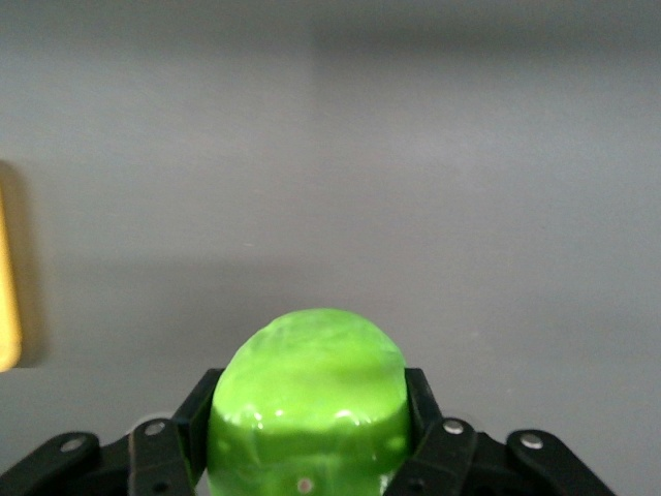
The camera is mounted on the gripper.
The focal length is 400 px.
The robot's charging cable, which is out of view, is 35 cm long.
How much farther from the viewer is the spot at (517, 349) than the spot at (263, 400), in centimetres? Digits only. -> 37.2
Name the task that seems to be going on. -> Gripping a shiny green object
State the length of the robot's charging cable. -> The charging cable is 35 cm long.
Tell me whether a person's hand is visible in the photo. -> No, there isn't one.
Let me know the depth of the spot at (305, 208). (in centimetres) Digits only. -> 46.0
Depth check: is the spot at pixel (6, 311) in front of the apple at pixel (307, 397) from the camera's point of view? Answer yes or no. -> no
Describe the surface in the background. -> It is a plain, smooth grey surface with soft shadows.
